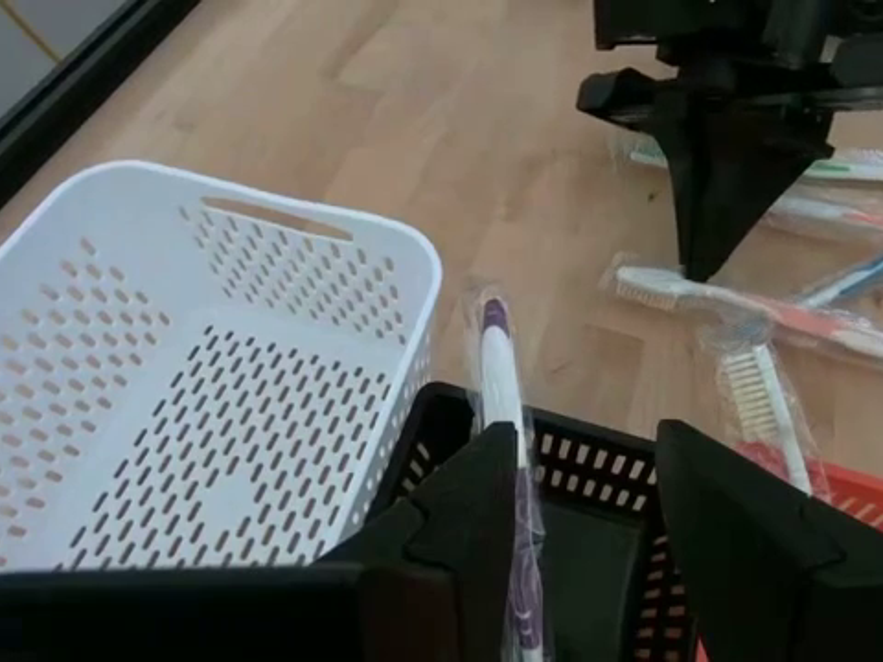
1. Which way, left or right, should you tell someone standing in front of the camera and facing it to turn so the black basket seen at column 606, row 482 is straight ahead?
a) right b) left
b) left
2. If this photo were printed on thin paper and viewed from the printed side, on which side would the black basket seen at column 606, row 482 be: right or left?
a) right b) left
a) right
